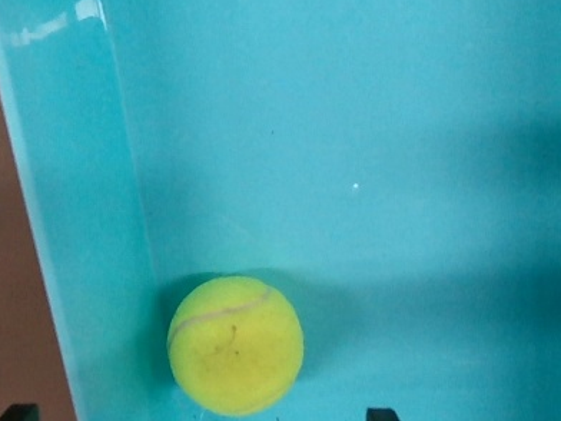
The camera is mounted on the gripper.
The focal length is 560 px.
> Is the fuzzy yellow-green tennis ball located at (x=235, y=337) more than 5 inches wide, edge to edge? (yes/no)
No
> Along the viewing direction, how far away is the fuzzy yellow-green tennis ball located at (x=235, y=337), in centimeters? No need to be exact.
Roughly 24 centimeters
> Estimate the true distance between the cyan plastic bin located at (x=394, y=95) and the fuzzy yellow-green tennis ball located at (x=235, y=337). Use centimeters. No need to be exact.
Roughly 14 centimeters
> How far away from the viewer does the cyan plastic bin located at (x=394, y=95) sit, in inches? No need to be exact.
Roughly 10 inches
